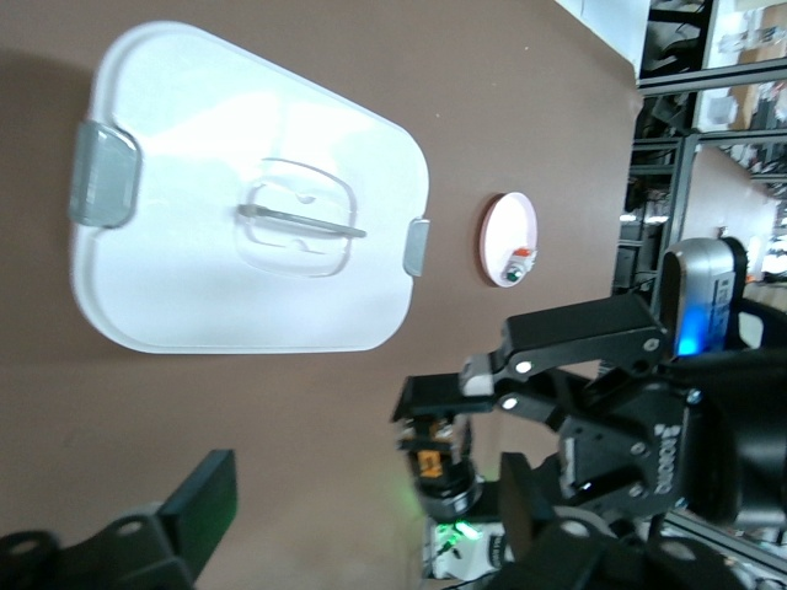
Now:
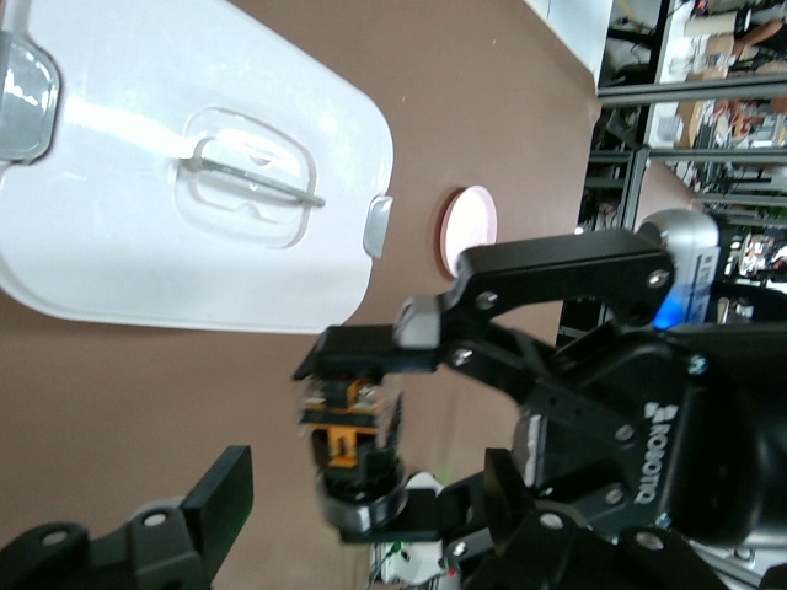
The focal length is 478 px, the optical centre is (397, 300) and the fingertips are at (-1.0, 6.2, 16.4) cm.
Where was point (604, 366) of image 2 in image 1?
[620, 401]
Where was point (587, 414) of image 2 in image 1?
[606, 438]
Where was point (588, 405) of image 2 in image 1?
[607, 431]
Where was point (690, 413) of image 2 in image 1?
[691, 430]
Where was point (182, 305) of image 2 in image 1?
[244, 335]
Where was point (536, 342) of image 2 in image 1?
[570, 377]
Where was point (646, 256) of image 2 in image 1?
[641, 329]
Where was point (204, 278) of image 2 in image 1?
[261, 310]
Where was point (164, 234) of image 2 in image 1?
[226, 274]
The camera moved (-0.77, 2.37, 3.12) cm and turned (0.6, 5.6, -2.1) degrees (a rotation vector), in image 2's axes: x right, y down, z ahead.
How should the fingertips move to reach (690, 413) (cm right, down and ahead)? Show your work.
Match in image 1: (691, 430)
Lens distortion: small
With the camera's turn undone = (691, 430) rotated by (-0.6, -5.6, 2.1) degrees = (626, 438)
Disparity in x = 626 - 690 = -64 px
Pixels from centre = 626 - 397 = 229 px
Depth = (focal length * move right - pixels from centre * move ahead) / disparity = (478 * (-0.77) - 229 * 3.12) / (-64) = (-368.06 - 714.48) / (-64) = -1082.54 / (-64) = 16.9 cm
Right of the camera ~ 10.5 cm
Down from the camera ~ 4.1 cm
From the fingertips = (right, down, depth) - fingertips = (10.5, 4.1, 16.9) - (-1.0, 6.2, 16.4) = (11.5, -2.1, 0.5) cm
If I closed now, would that point be between the fingertips? no
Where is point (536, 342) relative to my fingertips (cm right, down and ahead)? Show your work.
Match in image 1: (570, 377)
Lens distortion: small
With the camera's turn undone = (570, 377) rotated by (-0.6, -5.6, 2.1) degrees = (516, 385)
Disparity in y = 385 - 342 = 43 px
Pixels from centre = 385 - 300 = 85 px
Depth = (focal length * move down - pixels from centre * move ahead) / disparity = (478 * 2.37 - 85 * 3.12) / 43 = (1132.86 - 265.2) / 43 = 867.66 / 43 = 20.2 cm
Right of the camera = (x - centre x) * depth / focal length = (536 - 397) * 20.2 / 478 = 5.9 cm
Down from the camera = (y - centre y) * depth / focal length = (342 - 300) * 20.2 / 478 = 1.8 cm
From the fingertips = (right, down, depth) - fingertips = (5.9, 1.8, 20.2) - (-1.0, 6.2, 16.4) = (6.9, -4.4, 3.8) cm
If I closed now, would that point be between the fingertips? no
